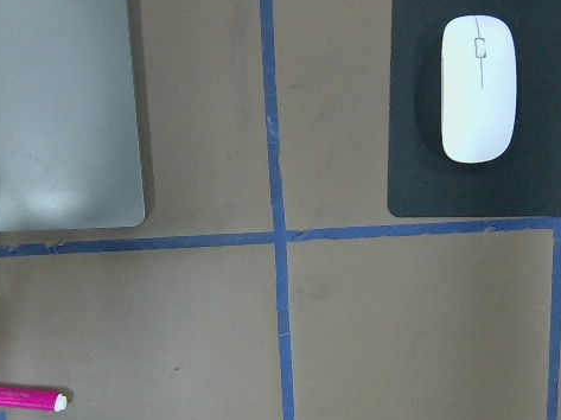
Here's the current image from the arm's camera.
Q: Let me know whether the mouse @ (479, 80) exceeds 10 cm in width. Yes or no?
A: no
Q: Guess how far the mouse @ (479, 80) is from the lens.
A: about 42 cm
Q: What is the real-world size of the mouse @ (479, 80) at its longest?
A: about 11 cm
